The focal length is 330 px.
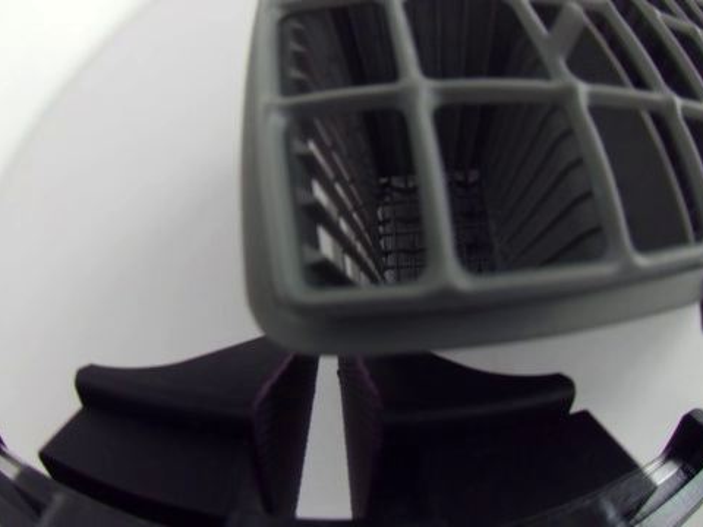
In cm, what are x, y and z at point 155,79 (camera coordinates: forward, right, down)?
(22.8, -17.6, -16.4)

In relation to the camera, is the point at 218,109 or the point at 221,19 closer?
the point at 218,109

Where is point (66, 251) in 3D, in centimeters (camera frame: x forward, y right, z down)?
(20.1, -23.5, -0.5)

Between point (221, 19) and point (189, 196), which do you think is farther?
point (221, 19)

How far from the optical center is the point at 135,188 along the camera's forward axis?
0.20 metres

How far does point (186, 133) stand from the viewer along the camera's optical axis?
0.20 m

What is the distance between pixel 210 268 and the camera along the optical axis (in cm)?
16.8

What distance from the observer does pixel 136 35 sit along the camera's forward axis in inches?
10.68

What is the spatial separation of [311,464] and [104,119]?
0.33 metres

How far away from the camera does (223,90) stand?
202 mm

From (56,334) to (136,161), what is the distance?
0.517 ft

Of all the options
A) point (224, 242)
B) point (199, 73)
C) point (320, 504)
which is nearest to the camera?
point (320, 504)

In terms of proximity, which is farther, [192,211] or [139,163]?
[139,163]

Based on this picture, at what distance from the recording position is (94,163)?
21.8 cm

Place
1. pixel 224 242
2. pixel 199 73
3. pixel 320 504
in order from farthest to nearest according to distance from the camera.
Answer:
pixel 199 73
pixel 224 242
pixel 320 504

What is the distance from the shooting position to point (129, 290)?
176 mm

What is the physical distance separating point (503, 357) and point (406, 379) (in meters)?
0.10

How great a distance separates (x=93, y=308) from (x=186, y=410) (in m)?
0.21

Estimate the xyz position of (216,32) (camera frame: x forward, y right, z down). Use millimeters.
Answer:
(227, -120, -206)

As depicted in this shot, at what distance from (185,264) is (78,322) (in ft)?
0.38

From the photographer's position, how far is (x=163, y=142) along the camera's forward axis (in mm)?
201

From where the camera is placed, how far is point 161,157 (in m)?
0.20

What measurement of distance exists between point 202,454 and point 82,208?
274 mm
